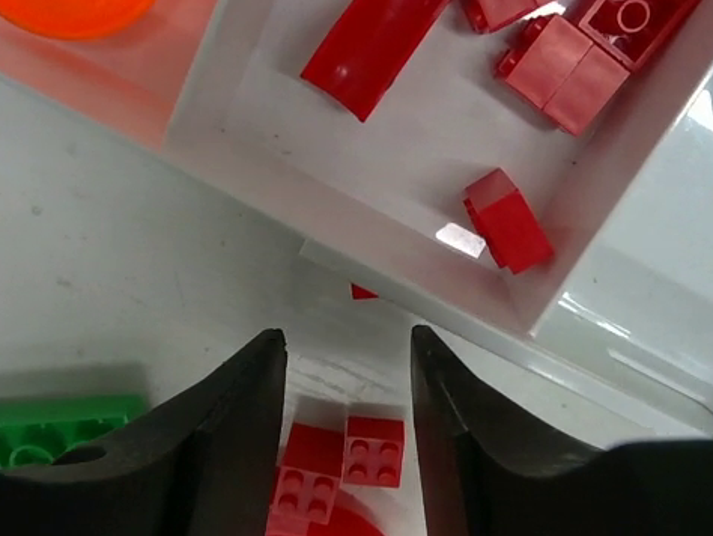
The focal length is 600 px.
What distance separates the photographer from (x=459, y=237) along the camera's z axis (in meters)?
0.14

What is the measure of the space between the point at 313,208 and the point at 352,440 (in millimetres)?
70

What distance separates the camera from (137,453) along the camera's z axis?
7.5cm

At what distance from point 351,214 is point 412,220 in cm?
1.8

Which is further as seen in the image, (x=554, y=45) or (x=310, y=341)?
(x=310, y=341)

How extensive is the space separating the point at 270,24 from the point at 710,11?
0.285 feet

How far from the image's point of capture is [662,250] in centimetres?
13.9

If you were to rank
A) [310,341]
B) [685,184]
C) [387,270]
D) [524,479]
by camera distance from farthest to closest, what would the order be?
[310,341] → [685,184] → [387,270] → [524,479]

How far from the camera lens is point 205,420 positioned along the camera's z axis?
0.289 ft

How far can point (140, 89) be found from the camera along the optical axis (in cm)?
13.0

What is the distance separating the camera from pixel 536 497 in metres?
0.04

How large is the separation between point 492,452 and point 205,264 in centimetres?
10.0

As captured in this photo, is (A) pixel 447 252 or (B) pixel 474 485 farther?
(A) pixel 447 252

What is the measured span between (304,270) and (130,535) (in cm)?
10.0

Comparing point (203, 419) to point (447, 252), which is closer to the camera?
point (203, 419)

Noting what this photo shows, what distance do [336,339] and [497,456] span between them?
0.297 ft

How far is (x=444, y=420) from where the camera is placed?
0.09m

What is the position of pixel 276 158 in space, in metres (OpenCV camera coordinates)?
(-0.018, -0.025, 0.136)

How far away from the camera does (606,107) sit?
0.416ft

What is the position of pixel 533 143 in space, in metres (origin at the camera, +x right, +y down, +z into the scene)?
(0.040, -0.028, 0.133)

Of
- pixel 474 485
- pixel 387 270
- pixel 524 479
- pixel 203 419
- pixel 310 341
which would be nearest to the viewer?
pixel 524 479

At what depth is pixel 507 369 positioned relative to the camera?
0.517 feet

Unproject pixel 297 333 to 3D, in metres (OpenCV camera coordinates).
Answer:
(-0.016, 0.017, 0.157)
